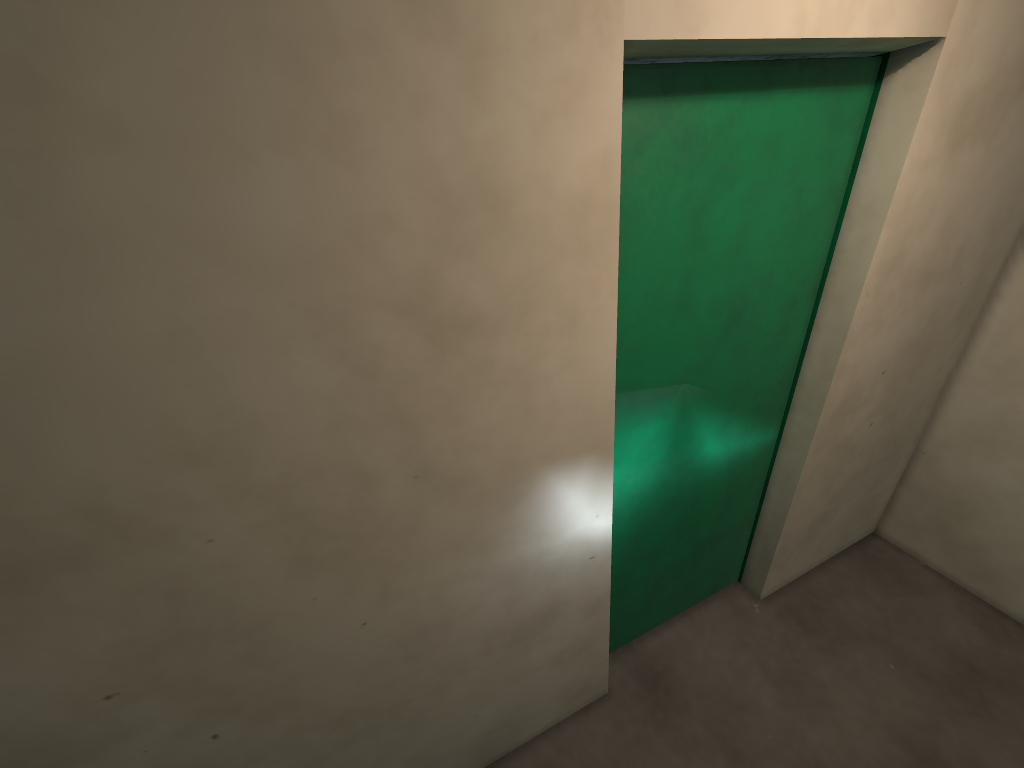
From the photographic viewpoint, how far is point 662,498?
1.34 metres

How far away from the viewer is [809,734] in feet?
4.54

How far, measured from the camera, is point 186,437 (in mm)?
573

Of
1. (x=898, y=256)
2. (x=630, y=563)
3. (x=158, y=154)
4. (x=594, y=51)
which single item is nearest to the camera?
(x=158, y=154)

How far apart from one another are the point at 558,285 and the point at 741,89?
2.013ft

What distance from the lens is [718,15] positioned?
0.62 metres

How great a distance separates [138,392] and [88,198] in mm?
244

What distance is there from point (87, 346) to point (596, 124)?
2.583 ft

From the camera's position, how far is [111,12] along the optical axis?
0.39 m

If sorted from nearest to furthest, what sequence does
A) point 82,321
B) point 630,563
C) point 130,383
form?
point 82,321 → point 130,383 → point 630,563

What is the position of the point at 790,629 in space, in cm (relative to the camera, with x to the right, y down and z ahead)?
(123.4, 108.8, 168.8)

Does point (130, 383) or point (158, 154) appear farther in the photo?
point (130, 383)

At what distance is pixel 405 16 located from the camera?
1.562ft

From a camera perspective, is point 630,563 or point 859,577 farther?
point 859,577

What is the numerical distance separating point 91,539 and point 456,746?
4.147 ft

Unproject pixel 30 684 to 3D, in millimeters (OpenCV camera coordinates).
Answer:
(-800, 499, 633)

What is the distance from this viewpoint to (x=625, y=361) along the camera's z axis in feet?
3.31

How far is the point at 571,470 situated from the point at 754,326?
2.419ft

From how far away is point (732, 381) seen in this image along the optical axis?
1.22 m

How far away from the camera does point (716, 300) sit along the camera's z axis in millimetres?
1046

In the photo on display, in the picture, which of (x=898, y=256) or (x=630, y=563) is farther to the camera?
(x=630, y=563)

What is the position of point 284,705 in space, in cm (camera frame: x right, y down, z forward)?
(-52.5, 74.2, 87.9)

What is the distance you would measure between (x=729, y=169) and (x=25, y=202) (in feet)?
3.88
